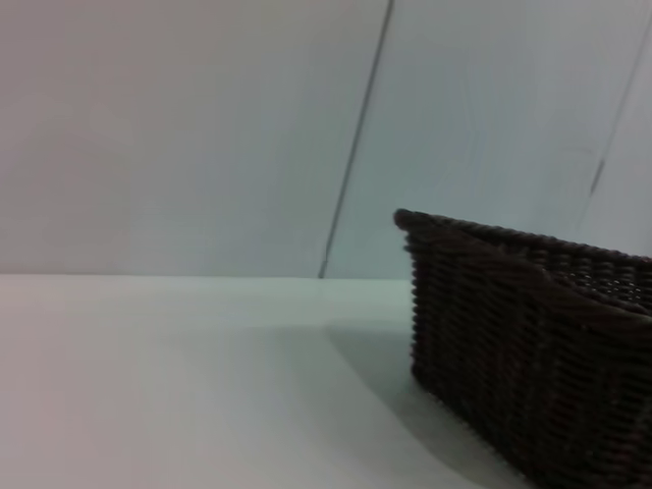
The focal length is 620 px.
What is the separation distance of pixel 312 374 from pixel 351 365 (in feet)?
0.14

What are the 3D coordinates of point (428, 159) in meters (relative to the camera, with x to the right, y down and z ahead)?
(0.105, -0.085, 0.599)

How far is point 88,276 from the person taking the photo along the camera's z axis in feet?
1.61

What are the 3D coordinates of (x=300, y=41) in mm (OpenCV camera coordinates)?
(-15, -160, 484)

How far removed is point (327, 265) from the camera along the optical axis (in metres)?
0.61

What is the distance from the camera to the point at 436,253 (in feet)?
1.34

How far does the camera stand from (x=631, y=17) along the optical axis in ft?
2.21

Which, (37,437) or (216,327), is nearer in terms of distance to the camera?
(37,437)

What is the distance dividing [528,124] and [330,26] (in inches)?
10.56

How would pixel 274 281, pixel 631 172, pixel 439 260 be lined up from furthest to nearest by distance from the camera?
pixel 631 172 → pixel 274 281 → pixel 439 260

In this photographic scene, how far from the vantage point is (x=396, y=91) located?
54.7 centimetres

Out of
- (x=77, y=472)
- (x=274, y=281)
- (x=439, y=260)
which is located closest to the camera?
(x=77, y=472)

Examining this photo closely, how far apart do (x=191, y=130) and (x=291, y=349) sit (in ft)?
0.60

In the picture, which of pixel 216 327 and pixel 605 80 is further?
pixel 605 80

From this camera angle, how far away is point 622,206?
80.6 cm

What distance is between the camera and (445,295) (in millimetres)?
408

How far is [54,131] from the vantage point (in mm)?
426

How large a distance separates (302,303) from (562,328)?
268mm

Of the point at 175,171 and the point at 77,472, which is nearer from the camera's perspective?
the point at 77,472

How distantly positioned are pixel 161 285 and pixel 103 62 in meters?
0.18

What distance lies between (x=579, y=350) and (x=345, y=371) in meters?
0.18

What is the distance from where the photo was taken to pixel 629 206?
81.2 centimetres

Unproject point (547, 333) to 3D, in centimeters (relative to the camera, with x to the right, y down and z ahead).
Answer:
(12.4, 4.7, 34.0)
